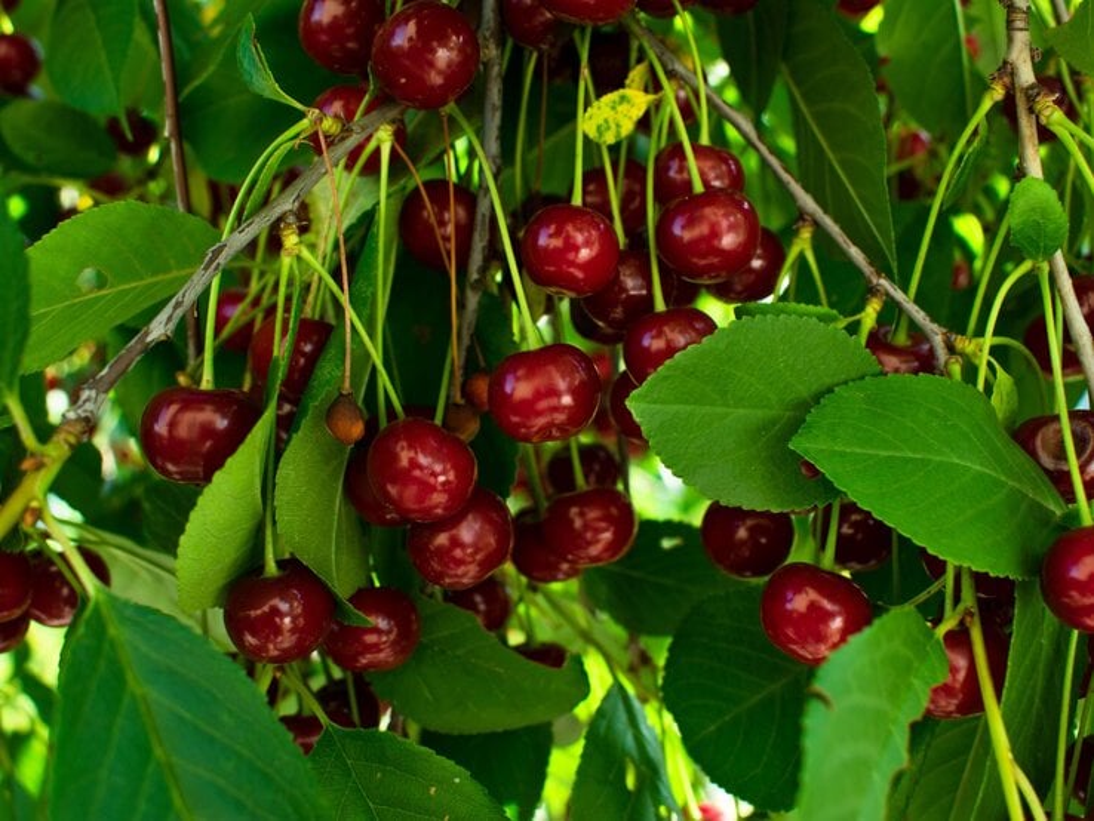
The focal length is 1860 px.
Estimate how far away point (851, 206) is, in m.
0.39
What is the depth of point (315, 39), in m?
0.36
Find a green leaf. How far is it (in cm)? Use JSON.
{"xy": [937, 472], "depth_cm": 30.4}
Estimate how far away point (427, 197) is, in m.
0.37
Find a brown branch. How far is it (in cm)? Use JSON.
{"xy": [802, 196], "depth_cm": 36.0}
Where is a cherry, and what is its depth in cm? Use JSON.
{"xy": [194, 431], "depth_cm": 32.3}
